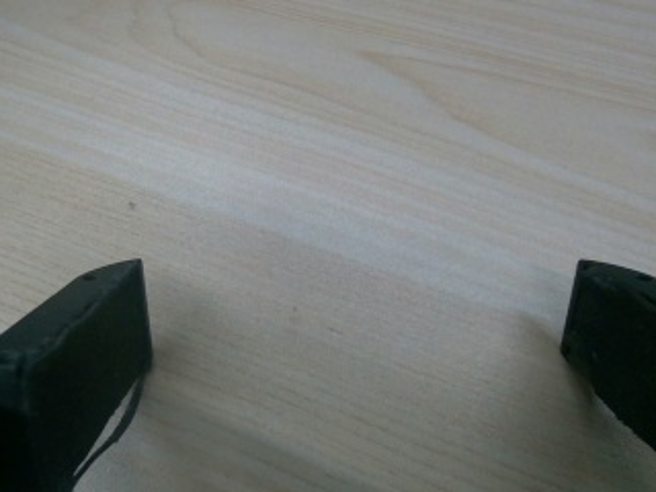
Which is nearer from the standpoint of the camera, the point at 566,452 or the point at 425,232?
the point at 566,452

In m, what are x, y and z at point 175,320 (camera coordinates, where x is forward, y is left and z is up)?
(0.101, 0.035, -0.017)

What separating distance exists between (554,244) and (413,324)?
0.042 m

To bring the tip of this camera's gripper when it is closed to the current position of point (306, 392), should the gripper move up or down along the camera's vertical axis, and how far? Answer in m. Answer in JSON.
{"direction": "down", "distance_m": 0.025}

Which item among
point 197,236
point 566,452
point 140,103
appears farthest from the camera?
point 140,103

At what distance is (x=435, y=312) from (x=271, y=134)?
6.7cm

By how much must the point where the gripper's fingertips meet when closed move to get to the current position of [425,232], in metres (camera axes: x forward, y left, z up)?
(0.000, -0.019, 0.010)

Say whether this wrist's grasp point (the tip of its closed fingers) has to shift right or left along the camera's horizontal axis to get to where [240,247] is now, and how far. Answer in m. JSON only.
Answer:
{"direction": "left", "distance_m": 0.027}

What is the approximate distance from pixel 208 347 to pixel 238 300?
1.3 centimetres

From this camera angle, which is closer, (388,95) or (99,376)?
(99,376)

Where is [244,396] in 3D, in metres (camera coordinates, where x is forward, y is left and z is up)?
(0.094, 0.018, -0.032)

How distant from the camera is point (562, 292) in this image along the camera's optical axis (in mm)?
106

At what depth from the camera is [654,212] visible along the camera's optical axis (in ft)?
0.380

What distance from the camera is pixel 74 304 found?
0.211ft

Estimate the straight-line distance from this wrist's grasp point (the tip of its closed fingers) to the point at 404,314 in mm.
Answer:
18

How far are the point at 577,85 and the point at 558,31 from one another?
24mm

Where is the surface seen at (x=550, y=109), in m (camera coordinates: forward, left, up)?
(0.132, -0.065, 0.040)

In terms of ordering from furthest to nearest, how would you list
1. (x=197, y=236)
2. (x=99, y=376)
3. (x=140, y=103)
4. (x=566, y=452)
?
(x=140, y=103), (x=197, y=236), (x=566, y=452), (x=99, y=376)

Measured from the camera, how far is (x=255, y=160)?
0.401ft

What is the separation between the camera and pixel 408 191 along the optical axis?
0.387ft

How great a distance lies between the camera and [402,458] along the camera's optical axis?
89mm

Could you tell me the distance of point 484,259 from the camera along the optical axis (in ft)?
0.359

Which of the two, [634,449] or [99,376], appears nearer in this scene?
[99,376]

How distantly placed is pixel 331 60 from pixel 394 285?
0.255 ft

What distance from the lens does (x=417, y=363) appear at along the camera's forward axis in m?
0.098

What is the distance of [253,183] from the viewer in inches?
4.68

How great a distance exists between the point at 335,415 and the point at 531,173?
0.268 ft
